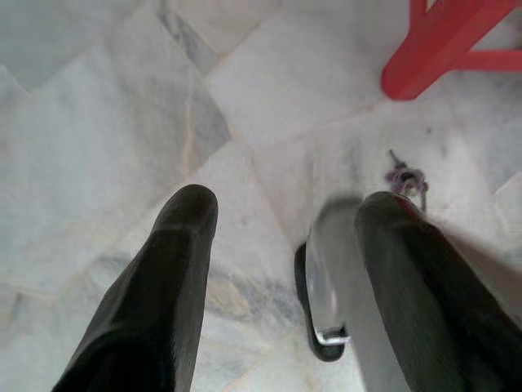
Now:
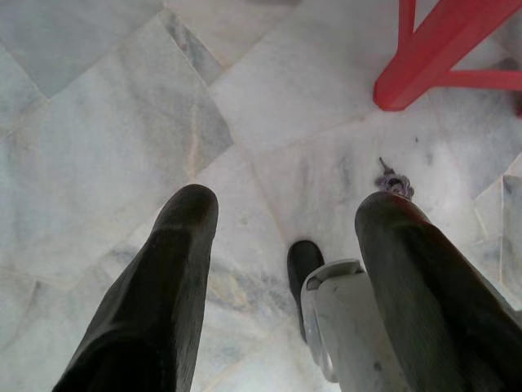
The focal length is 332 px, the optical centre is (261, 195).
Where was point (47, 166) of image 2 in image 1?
[29, 166]
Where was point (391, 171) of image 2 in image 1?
[403, 165]
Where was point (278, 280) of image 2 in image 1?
[283, 286]
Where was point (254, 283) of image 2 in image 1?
[257, 290]
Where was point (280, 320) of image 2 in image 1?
[286, 330]
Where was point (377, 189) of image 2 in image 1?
[387, 184]
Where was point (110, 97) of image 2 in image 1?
[97, 91]
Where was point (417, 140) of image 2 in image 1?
[429, 130]
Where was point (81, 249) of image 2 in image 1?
[66, 256]
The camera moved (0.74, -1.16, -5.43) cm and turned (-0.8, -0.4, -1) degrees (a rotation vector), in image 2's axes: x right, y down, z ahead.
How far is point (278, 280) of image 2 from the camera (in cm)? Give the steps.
In image 1: (283, 286)
Lens distortion: small
Corrected for the turn = (283, 286) rotated by (0.8, 0.4, 1) degrees = (284, 281)
Shift in x = 284 - 278 = 6 px, too small to triangulate
Depth ≈ 64.0 cm
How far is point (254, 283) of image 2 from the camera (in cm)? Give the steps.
In image 1: (257, 290)
Lens distortion: small
Corrected for the turn = (257, 290) rotated by (0.8, 0.4, 1) degrees = (258, 285)
Shift in x = 258 - 254 = 4 px, too small to triangulate
Depth ≈ 64.1 cm
